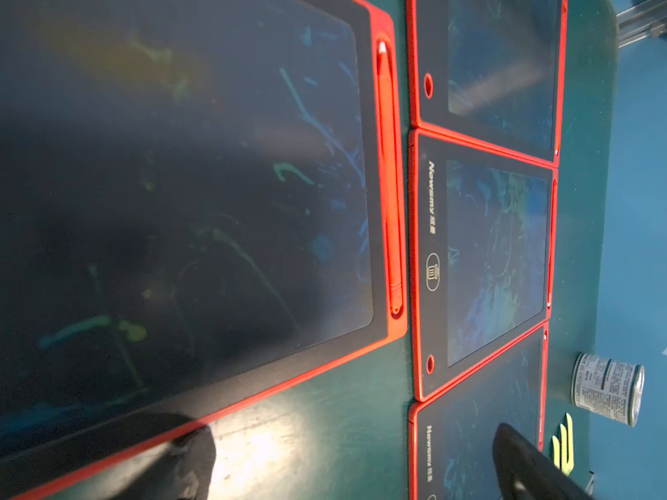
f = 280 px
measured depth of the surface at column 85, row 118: 7.7 cm.
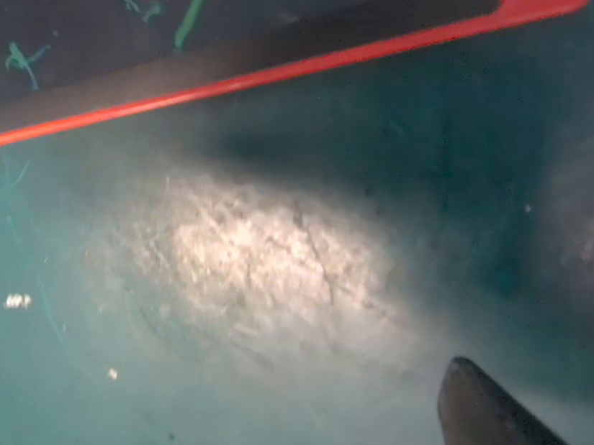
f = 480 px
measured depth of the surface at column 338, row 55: 11.9 cm.
